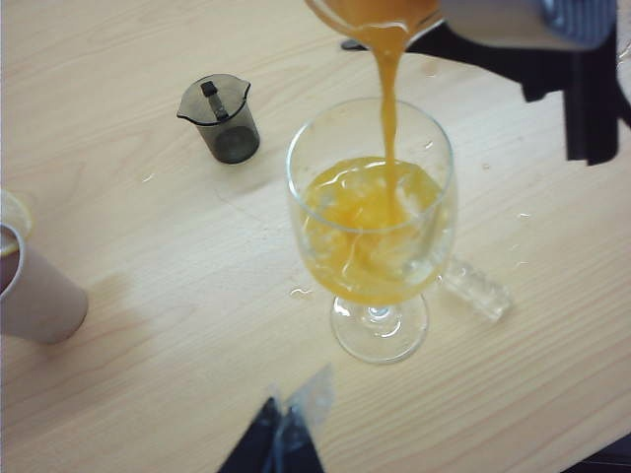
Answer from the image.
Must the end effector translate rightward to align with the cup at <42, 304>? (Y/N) N
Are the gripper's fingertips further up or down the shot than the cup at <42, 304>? Down
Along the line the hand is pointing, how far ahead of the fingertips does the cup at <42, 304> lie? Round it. About 20 cm
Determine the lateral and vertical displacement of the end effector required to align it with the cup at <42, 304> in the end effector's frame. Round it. 20 cm to the left and 12 cm down
